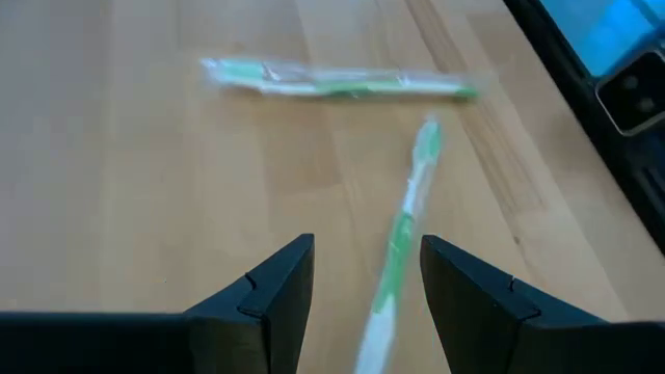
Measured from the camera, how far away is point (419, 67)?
0.256m

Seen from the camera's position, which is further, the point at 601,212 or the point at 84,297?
the point at 601,212

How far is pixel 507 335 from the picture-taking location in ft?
0.201

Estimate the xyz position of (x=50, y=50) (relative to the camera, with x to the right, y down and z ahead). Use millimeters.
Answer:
(-202, -100, 236)

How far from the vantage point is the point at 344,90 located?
23.9 centimetres

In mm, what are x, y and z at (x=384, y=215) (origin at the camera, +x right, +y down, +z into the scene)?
(30, 15, 204)

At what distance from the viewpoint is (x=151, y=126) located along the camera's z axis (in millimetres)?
217

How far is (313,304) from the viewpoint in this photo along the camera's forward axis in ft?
0.587

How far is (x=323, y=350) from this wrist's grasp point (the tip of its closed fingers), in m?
0.088

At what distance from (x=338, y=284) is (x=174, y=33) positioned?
0.221 m

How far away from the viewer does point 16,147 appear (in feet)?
0.667

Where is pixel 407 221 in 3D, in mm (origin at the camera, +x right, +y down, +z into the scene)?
(44, 19, 203)

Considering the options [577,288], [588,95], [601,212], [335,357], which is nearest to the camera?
[335,357]

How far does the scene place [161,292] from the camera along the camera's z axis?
6.90 inches

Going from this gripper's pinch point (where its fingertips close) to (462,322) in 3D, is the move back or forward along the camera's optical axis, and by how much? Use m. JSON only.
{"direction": "back", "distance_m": 0.032}

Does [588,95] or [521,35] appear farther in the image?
[521,35]

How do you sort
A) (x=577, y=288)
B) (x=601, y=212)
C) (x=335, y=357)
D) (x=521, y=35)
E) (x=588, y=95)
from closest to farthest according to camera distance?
(x=335, y=357) → (x=577, y=288) → (x=601, y=212) → (x=588, y=95) → (x=521, y=35)

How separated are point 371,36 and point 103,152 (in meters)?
0.207

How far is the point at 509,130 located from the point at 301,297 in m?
0.214

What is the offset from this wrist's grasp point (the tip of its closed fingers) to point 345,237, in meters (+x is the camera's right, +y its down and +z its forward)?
(-0.004, 0.008, 0.086)

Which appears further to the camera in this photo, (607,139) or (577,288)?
(607,139)

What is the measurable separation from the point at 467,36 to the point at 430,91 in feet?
0.240

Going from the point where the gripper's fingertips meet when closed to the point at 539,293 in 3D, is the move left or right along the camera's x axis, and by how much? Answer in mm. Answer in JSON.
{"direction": "right", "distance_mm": 31}

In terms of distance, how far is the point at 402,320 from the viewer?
7.04 inches

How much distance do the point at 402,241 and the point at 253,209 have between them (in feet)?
0.295

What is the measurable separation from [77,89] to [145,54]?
0.051m

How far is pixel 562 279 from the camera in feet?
0.642
